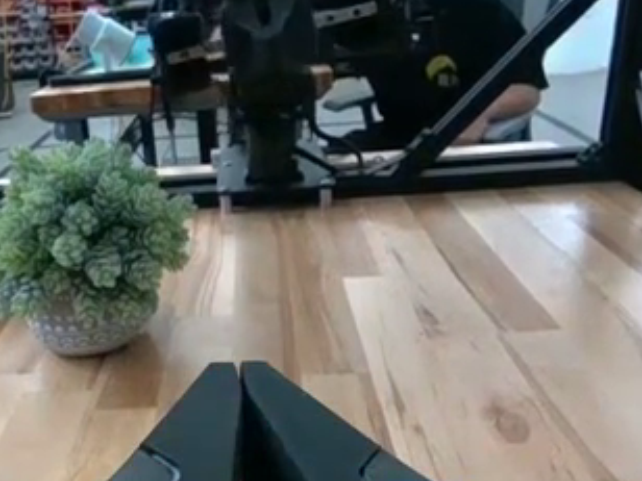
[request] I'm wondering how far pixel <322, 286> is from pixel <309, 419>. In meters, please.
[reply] About 0.464 meters.
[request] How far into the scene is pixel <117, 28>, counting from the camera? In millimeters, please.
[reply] It's about 1924 millimeters away.
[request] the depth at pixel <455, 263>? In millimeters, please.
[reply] 583 millimeters or so.
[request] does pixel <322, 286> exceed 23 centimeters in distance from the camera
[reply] yes
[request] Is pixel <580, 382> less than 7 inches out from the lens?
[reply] no
